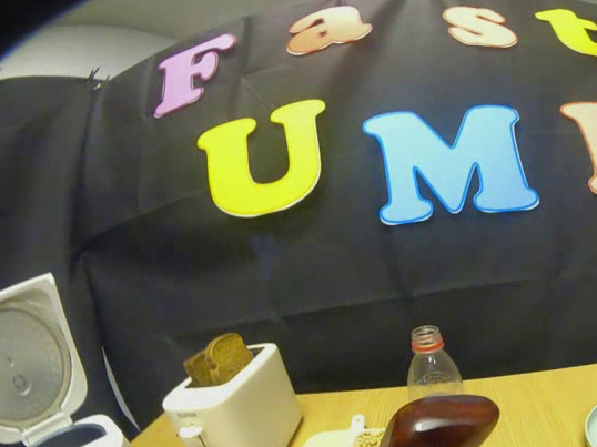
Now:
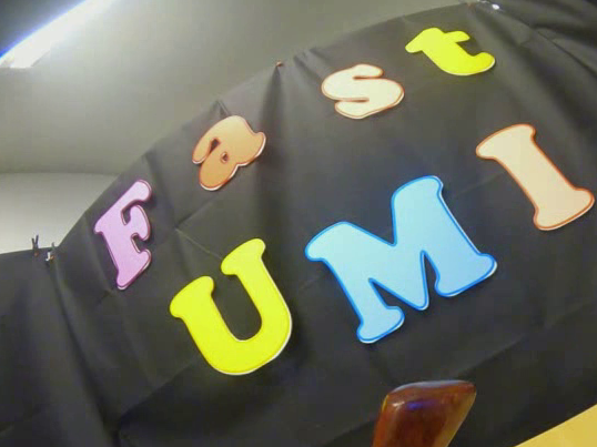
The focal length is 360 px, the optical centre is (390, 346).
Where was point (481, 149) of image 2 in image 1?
[566, 108]
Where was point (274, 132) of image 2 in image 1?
[381, 28]
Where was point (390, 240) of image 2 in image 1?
[449, 142]
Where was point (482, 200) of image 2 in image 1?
[548, 146]
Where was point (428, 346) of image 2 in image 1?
[444, 249]
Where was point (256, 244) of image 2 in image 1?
[317, 104]
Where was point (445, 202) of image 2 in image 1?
[515, 133]
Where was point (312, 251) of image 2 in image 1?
[369, 126]
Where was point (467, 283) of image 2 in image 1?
[505, 207]
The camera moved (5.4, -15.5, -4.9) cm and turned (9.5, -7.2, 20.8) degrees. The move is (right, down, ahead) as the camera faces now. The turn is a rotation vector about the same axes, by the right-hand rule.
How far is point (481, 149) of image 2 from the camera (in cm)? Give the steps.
Same point in image 1: (566, 108)
Lens distortion: too large to triangulate
Estimated depth ≈ 71.0 cm
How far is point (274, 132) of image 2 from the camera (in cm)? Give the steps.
Same point in image 1: (381, 28)
Lens distortion: too large to triangulate
Estimated depth ≈ 77.7 cm
